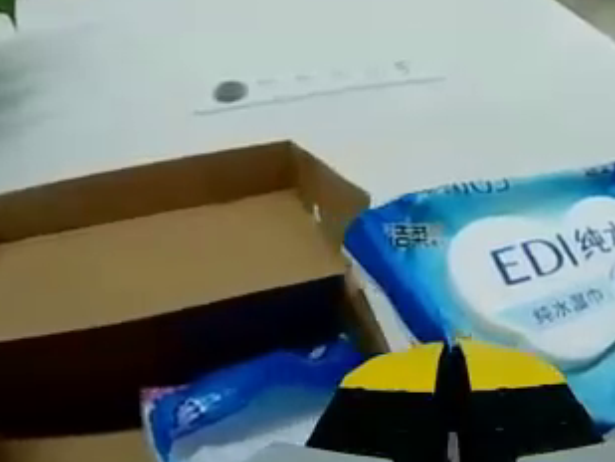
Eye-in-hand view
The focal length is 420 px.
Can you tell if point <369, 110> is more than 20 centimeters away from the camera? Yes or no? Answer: Yes.
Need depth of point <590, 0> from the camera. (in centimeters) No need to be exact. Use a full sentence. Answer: In camera coordinates, point <590, 0> has a depth of 277 centimeters.
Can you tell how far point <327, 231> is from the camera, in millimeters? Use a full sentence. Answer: Point <327, 231> appears at a camera distance of 245 millimeters.
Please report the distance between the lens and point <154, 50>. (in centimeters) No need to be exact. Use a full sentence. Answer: The distance from the camera to point <154, 50> is 52 centimeters.
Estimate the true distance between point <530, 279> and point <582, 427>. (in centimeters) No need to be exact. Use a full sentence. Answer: Going straight from point <530, 279> to point <582, 427> covers 9 centimeters.
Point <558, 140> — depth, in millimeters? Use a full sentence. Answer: From where the picture was taken, point <558, 140> is about 389 millimeters away.
